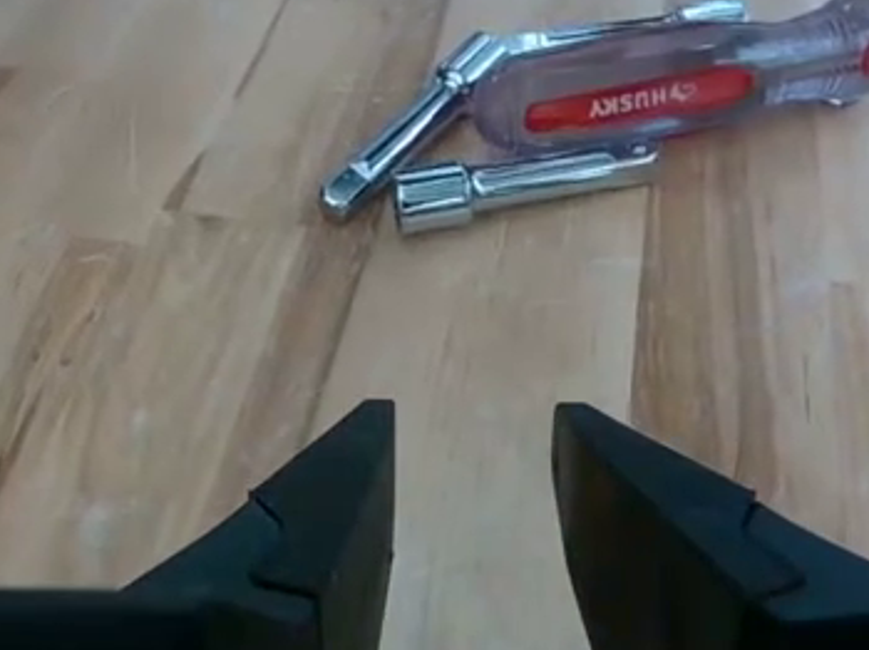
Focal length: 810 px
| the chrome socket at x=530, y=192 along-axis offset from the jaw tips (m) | 0.110 |
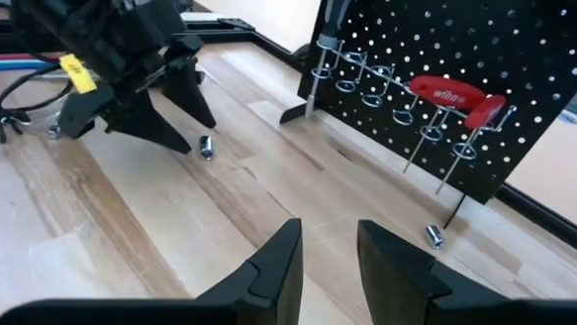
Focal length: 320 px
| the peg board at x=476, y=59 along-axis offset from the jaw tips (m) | 0.266 |
